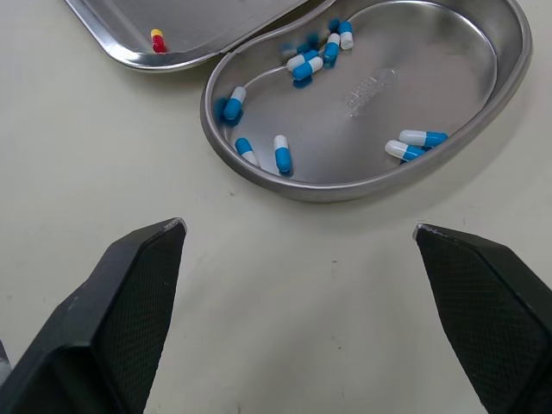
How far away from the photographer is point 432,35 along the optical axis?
202 mm

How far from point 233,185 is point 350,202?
2.40 inches

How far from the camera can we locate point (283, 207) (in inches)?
6.55

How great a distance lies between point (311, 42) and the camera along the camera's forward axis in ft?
0.648

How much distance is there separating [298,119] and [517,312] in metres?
0.146

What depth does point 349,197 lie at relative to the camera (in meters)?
0.145

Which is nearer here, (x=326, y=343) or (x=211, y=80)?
(x=326, y=343)

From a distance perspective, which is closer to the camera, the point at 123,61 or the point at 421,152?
the point at 421,152

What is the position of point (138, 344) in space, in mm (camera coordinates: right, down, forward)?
(-27, 27, 66)

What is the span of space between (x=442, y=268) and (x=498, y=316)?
0.022m

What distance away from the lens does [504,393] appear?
0.065 m

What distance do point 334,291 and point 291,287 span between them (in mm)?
18

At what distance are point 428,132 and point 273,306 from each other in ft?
0.364

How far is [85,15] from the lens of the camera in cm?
20.6

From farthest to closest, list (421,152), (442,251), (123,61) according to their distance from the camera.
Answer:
(123,61) > (421,152) > (442,251)

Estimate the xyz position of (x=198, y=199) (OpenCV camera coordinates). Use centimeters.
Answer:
(-4.0, -0.5, 17.4)

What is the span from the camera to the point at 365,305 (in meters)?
0.138

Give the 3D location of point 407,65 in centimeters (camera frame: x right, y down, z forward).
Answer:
(7.7, -8.6, 19.6)

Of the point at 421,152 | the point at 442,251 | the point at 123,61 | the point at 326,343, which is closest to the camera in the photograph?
the point at 442,251

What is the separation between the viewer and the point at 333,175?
166mm

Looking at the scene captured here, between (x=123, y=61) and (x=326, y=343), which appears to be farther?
(x=123, y=61)

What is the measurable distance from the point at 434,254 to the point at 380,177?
0.053 meters

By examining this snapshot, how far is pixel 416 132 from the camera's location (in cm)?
16.4
